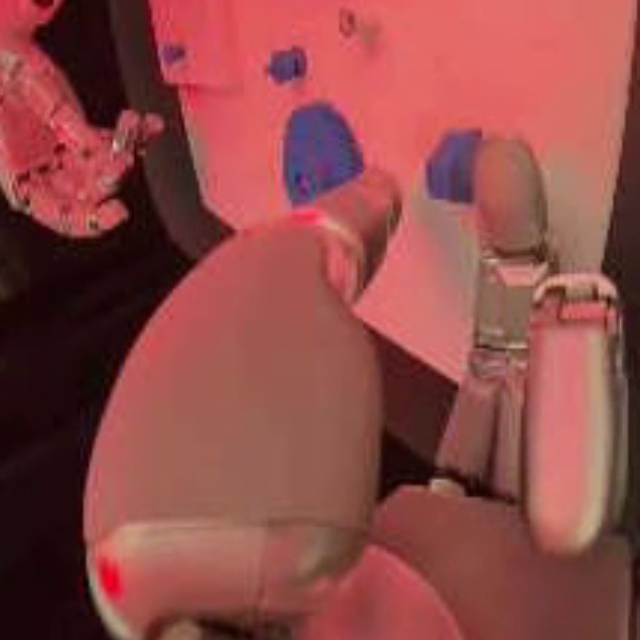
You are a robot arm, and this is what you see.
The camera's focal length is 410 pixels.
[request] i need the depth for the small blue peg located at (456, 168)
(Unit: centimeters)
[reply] 13.0 cm
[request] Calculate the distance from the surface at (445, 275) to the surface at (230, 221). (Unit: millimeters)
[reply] 243 mm
